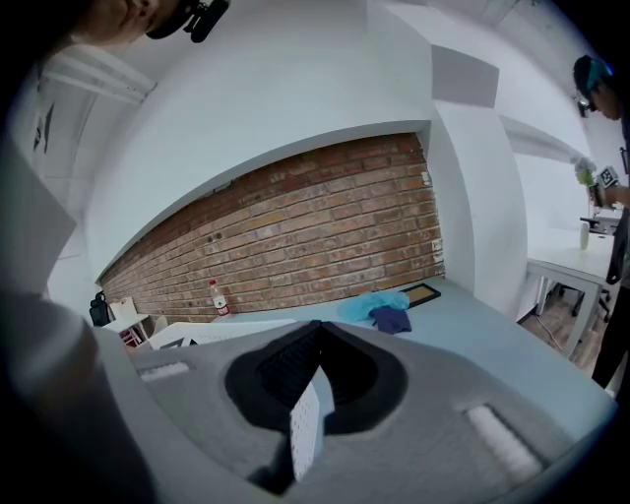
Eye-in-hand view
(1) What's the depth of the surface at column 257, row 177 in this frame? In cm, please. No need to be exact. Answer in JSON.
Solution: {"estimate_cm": 63}
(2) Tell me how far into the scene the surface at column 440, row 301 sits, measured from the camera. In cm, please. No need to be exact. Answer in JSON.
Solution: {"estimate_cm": 42}
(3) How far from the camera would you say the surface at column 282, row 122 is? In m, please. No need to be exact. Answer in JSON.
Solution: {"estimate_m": 0.45}
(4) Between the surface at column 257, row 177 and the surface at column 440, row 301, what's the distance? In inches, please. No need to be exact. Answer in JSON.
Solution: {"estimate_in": 36}
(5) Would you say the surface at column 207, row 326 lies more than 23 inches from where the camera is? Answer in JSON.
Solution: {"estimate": false}
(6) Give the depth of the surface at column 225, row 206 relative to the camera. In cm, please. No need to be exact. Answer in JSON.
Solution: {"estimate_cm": 67}
